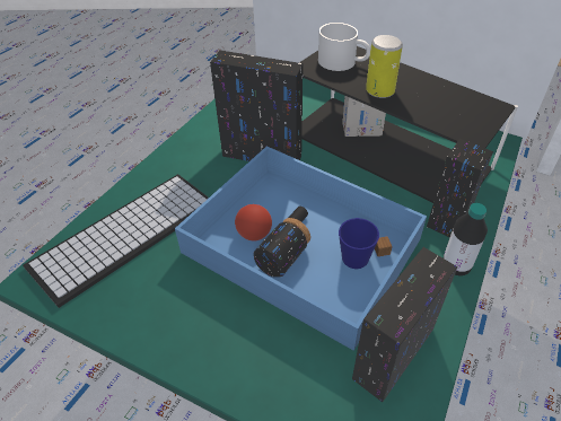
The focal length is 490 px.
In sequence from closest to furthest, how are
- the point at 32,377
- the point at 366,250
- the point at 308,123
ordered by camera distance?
the point at 366,250
the point at 308,123
the point at 32,377

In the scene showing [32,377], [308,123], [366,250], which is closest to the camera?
[366,250]

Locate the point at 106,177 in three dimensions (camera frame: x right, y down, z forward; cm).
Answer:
(-77.3, -15.1, 227.3)

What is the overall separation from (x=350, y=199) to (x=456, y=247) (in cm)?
25.8

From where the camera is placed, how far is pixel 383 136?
1257mm

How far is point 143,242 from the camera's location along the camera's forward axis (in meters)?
1.02

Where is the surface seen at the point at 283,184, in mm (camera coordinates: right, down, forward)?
(10, -62, 1144)

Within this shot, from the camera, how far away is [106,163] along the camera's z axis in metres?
2.34

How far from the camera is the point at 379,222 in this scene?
3.460 ft

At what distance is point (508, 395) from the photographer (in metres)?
1.53

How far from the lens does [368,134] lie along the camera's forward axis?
4.114 ft

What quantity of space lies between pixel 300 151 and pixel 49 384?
1.11 metres

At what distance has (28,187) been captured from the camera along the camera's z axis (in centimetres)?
223.7

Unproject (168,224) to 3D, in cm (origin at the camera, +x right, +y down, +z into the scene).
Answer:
(-23.0, 2.7, 104.9)

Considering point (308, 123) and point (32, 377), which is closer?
point (308, 123)

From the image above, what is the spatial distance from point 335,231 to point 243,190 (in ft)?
0.76

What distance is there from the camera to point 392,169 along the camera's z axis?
3.826 feet

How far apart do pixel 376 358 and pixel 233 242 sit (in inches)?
16.49

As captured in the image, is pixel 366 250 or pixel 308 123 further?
pixel 308 123

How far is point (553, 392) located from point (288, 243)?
1.19 metres

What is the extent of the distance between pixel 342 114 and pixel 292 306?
0.64 metres

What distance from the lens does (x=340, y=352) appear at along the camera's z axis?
0.86 m
